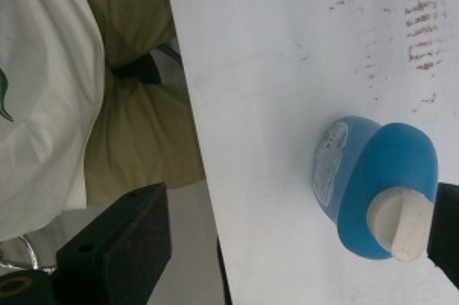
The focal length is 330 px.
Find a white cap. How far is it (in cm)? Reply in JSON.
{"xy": [400, 210], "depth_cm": 16.0}
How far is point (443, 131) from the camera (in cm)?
34.2
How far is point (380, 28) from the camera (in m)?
0.322
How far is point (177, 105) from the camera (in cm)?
48.0
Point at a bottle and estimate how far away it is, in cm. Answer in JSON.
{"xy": [374, 160], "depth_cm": 18.7}
